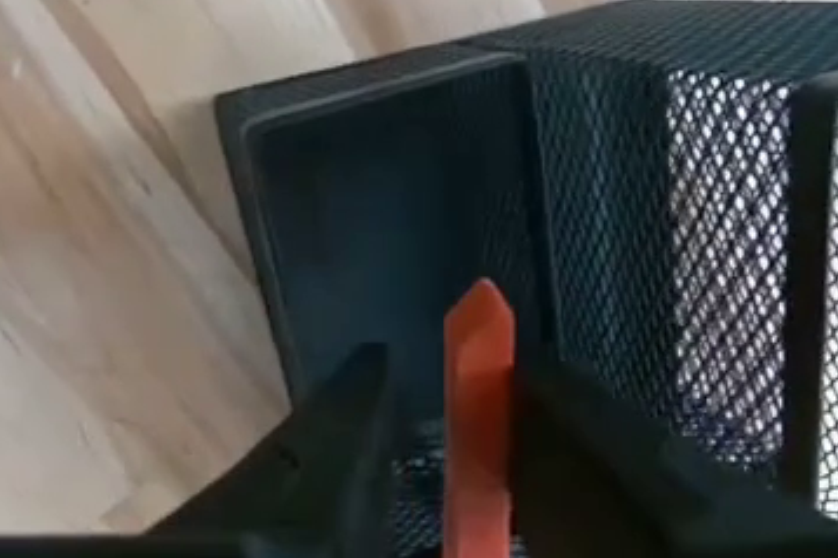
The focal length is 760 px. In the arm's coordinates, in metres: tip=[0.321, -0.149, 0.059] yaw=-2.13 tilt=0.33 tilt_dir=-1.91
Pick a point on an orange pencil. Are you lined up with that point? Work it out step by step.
Orange pencil: at (475, 451)
Where the gripper would land: (339, 239)
Offset right in the image: about -0.005 m (measured in the arm's xy plane; from this camera angle, the point appears right of the landing spot)
Offset up in the image: about -0.004 m
Image right, in the arm's axes = (cos(yaw), sin(yaw)) = (cos(-2.13), sin(-2.13)) = (-0.531, -0.848)
Image up, in the arm's axes = (-sin(yaw), cos(yaw)) = (0.848, -0.531)
Move = offset right * image right + offset up * image up = -0.005 * (-0.531, -0.848) + (-0.004) * (0.848, -0.531) = (-0.001, 0.006) m
Goal = tip + move = (0.321, -0.149) + (-0.001, 0.006) = (0.320, -0.143) m
Distance to move = sqrt((-0.001)^2 + 0.006^2) = 0.006 m
Lined up (within 0.02 m)? 0.006 < 0.02, so yes
